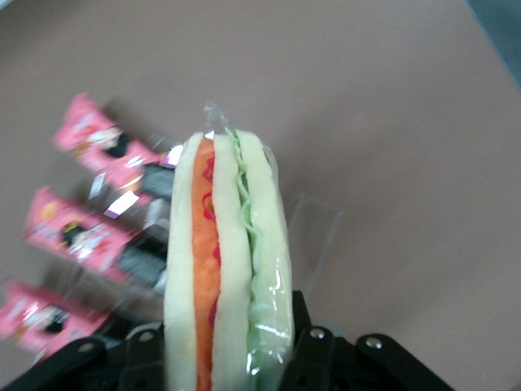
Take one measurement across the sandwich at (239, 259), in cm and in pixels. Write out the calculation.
Physical size ≈ 5.1 cm
Edge pixels: (168, 259), (289, 259)
Apparent size = 289 - 168 = 121 px
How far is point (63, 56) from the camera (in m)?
0.370
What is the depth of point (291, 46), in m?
0.384
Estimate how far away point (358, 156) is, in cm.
40.2
